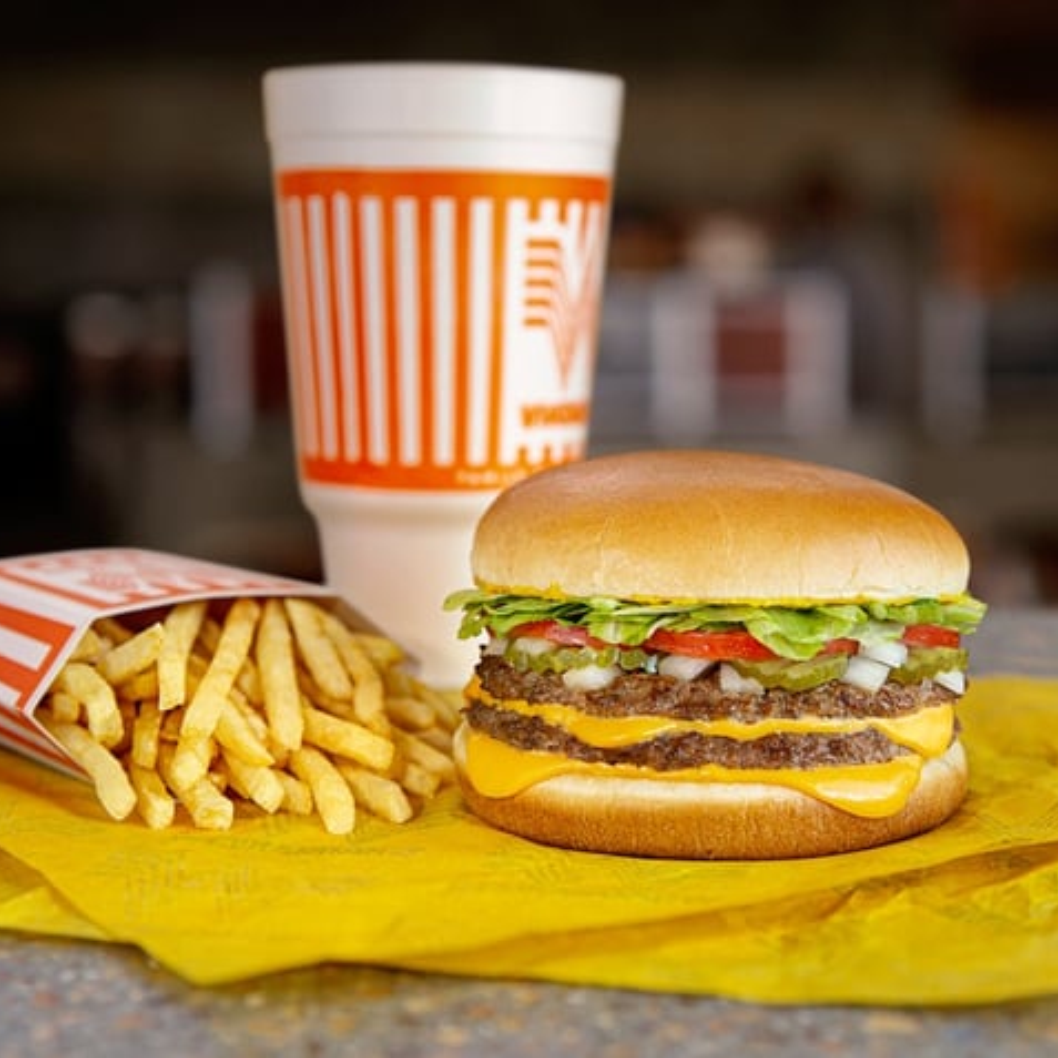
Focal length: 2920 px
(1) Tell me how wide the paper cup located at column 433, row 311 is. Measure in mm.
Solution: Around 90 millimetres across.
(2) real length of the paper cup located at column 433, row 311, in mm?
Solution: It's 175 millimetres long.
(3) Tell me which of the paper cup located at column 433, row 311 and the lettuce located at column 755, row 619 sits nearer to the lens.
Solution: The lettuce is nearer.
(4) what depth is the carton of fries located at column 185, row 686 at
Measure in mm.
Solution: I'd estimate 731 millimetres.
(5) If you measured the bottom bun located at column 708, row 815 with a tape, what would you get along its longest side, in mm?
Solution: Somewhere around 113 millimetres.
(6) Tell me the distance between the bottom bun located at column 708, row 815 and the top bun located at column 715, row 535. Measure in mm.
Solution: 67 millimetres
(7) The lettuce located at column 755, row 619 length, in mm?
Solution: My estimate is 129 millimetres.
